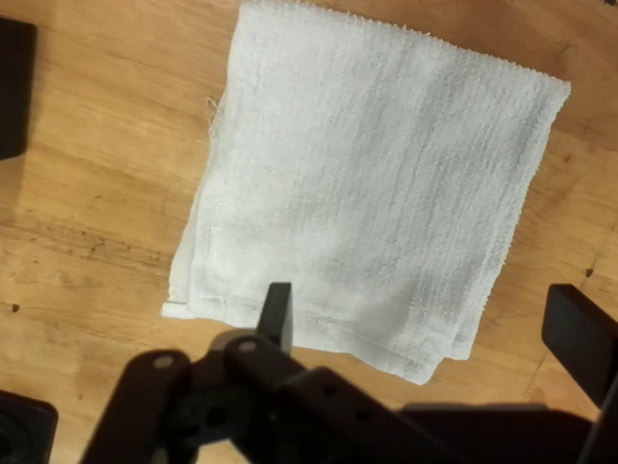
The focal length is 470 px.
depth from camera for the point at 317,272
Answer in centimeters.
30.5 centimeters
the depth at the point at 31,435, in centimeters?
35.2 centimeters
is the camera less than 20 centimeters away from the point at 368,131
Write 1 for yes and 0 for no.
0
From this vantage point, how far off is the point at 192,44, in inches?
11.0 inches
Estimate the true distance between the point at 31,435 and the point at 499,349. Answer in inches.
13.6 inches
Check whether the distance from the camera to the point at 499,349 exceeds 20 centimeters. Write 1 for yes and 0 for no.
1
